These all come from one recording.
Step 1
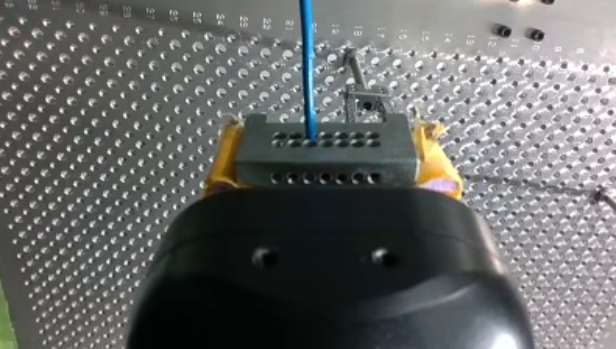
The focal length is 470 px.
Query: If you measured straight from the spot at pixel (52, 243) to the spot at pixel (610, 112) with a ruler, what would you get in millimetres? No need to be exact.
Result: Around 598 millimetres.
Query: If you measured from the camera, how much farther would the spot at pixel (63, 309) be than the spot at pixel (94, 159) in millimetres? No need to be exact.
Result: Around 100 millimetres.
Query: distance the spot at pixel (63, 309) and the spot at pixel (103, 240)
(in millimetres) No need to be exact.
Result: Around 127 millimetres.
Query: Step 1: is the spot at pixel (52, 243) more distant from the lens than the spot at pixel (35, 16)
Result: Yep.
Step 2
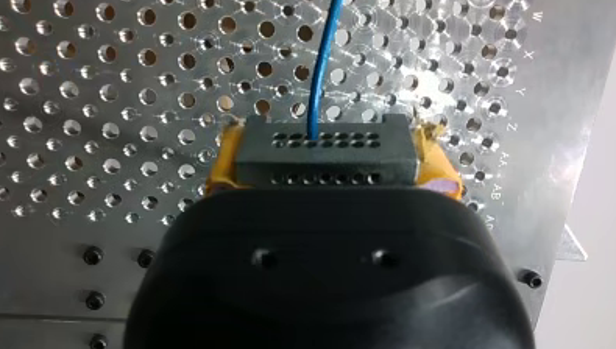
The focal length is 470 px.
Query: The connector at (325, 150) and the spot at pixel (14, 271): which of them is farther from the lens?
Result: The spot at pixel (14, 271).
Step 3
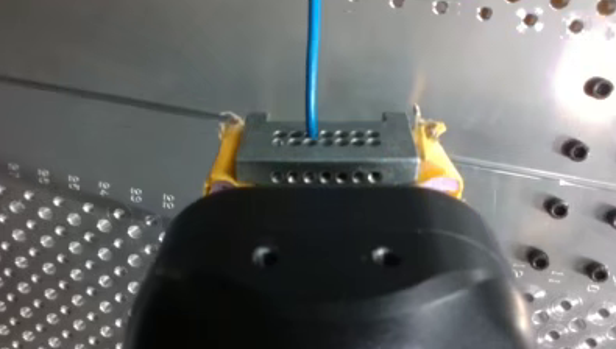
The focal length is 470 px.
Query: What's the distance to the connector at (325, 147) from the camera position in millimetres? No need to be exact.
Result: Around 115 millimetres.
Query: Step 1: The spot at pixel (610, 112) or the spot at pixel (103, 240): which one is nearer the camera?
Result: The spot at pixel (610, 112).
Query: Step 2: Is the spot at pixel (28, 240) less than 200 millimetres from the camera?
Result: Nope.
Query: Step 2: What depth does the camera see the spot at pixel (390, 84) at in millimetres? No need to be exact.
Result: Around 257 millimetres.
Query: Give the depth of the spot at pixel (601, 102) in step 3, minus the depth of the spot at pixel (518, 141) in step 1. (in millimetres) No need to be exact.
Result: -246 millimetres.
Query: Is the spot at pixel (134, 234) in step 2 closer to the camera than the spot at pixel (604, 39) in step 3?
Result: Nope.
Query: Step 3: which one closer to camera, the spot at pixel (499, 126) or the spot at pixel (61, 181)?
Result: The spot at pixel (499, 126).
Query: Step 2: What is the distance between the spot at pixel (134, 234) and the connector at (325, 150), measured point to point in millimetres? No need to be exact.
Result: Around 194 millimetres.
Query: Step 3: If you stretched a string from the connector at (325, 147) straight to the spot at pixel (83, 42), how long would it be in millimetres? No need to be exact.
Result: Around 198 millimetres.
